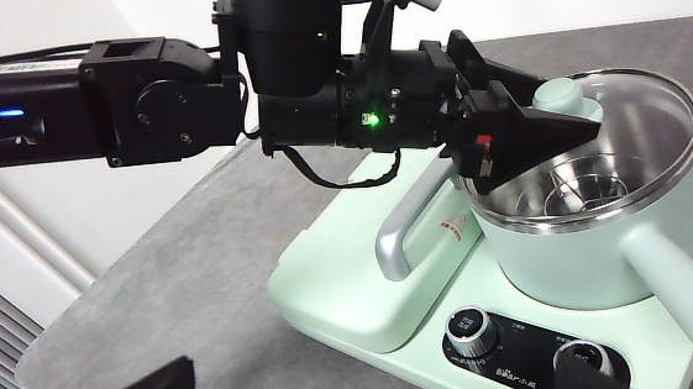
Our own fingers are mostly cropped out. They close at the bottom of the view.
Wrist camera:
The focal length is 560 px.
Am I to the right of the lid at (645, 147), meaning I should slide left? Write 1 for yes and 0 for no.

0

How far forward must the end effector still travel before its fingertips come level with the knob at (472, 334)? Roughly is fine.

About 24 cm

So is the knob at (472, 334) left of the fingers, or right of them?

Right

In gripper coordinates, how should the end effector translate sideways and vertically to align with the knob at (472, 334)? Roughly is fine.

Right: 7 cm, down: 13 cm

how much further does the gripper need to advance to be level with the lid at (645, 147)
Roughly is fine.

About 29 cm

